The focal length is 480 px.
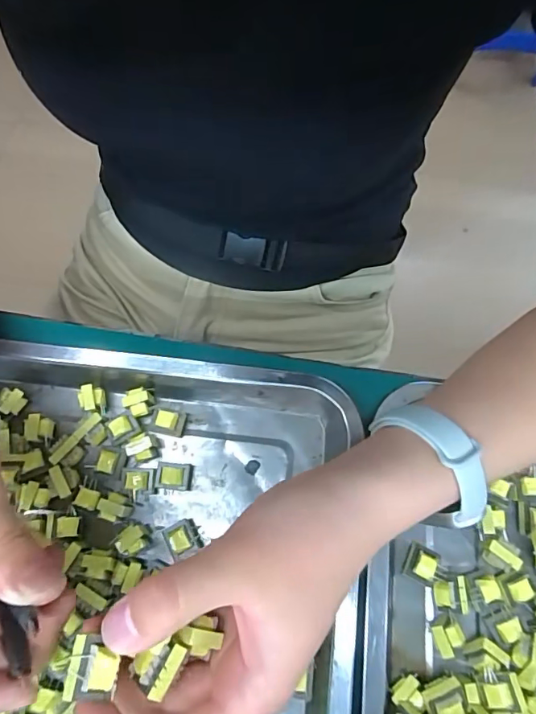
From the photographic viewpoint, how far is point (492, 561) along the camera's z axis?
28.1cm

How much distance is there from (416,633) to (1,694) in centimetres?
21.6

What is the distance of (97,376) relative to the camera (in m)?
0.322

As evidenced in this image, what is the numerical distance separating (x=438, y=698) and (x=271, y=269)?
0.304 m

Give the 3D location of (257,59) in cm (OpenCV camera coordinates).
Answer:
(-0.8, -21.2, 33.9)

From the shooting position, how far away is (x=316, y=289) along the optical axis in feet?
1.364

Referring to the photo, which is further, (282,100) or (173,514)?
(282,100)

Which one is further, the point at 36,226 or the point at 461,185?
the point at 461,185

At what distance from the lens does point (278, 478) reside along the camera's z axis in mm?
305

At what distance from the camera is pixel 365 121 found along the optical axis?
32.2cm

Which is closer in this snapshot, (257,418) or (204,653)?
(204,653)

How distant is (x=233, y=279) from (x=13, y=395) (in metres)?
0.189

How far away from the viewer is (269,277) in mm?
402

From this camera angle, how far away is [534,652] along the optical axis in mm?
247

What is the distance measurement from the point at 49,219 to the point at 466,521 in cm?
84.4

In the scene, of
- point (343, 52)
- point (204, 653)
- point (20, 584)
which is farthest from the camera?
point (343, 52)

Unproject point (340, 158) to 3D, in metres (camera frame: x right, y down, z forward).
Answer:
(0.051, -0.140, 0.337)

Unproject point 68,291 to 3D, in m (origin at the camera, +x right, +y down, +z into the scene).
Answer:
(-0.208, -0.069, 0.499)

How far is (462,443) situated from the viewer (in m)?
0.215

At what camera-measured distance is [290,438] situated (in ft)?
1.025

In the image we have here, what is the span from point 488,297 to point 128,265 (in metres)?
0.976

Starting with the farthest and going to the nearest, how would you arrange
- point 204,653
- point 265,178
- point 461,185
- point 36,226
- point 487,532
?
point 461,185, point 36,226, point 265,178, point 487,532, point 204,653

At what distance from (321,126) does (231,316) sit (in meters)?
0.174
